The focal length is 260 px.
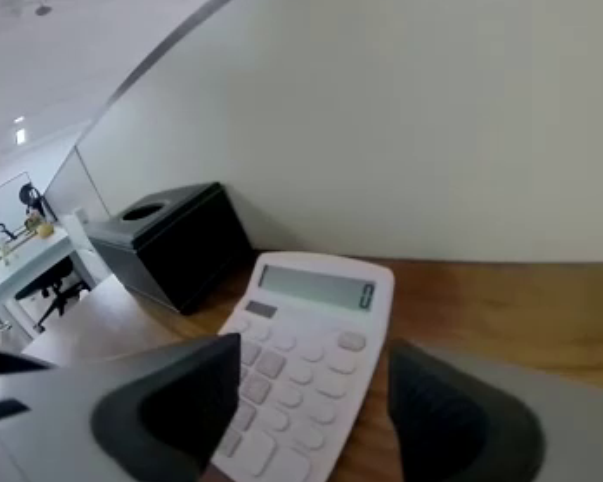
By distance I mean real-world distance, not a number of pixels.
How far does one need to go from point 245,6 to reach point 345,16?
87mm

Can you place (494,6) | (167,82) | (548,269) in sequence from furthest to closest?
(167,82) → (548,269) → (494,6)

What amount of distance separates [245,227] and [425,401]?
283mm

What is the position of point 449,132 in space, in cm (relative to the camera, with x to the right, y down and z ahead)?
(9.9, -7.0, 14.9)

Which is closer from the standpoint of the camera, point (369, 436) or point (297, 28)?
point (369, 436)

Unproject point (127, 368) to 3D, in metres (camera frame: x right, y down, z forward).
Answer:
(-0.044, 0.033, 0.058)

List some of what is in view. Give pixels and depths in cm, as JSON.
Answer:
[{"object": "calculator", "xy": [307, 371], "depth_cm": 15.0}]

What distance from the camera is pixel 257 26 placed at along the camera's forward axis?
165 millimetres

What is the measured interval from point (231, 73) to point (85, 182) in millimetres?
691

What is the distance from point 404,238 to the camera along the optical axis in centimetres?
21.8

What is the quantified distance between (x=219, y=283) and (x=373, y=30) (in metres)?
0.285

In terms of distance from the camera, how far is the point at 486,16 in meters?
0.095

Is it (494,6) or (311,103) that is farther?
(311,103)

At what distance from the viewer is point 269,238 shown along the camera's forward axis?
12.25 inches

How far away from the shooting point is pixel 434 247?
8.17 inches

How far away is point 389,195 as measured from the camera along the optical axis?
0.200 meters

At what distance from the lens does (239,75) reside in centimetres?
19.9

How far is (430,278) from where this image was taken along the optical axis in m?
0.202
